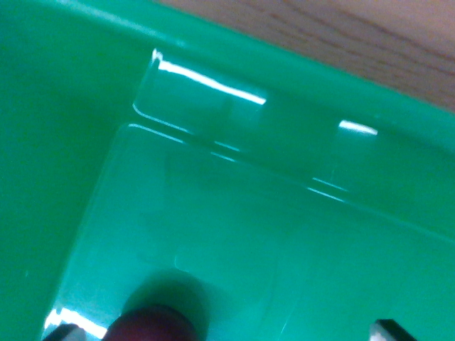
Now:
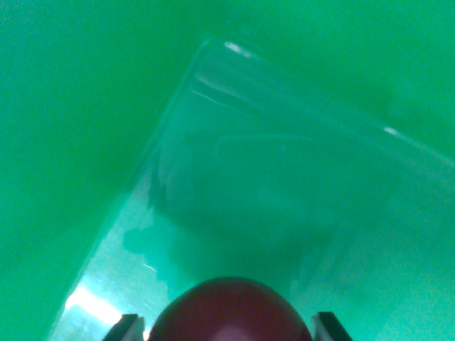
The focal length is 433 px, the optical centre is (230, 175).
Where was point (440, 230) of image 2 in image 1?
[312, 238]
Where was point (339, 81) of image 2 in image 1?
[219, 143]
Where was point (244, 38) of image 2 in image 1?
[149, 120]
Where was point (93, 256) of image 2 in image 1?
[60, 292]
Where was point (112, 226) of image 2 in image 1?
[71, 268]
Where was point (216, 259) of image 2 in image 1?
[152, 282]
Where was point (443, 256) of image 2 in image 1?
[317, 256]
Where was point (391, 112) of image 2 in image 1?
[260, 159]
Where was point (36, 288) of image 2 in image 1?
[17, 321]
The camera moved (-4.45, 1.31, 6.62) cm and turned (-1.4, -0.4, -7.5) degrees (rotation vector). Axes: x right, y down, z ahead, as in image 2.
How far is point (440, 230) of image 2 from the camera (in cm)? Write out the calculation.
Same point in image 1: (312, 238)
Lens distortion: small
With the camera's turn undone = (312, 238) rotated by (1.4, 0.4, 7.5) degrees = (307, 238)
Parallax in x = 307 - 440 = -133 px
Pixels from centre = 307 - 230 = 77 px
Depth = (focal length * move right - pixels from centre * move ahead) / parallax = (433 * (-4.45) - 77 * 6.62) / (-133) = (-1926.85 - 509.74) / (-133) = -2436.59 / (-133) = 18.3 cm
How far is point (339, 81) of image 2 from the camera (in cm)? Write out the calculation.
Same point in image 1: (219, 143)
Lens distortion: small
With the camera's turn undone = (219, 143) rotated by (1.4, 0.4, 7.5) degrees = (227, 131)
Parallax in x = 227 - 339 = -112 px
Pixels from centre = 227 - 230 = -3 px
Depth = (focal length * move right - pixels from centre * move ahead) / parallax = (433 * (-4.45) - (-3) * 6.62) / (-112) = (-1926.85 - (-19.86)) / (-112) = -1906.99 / (-112) = 17.0 cm
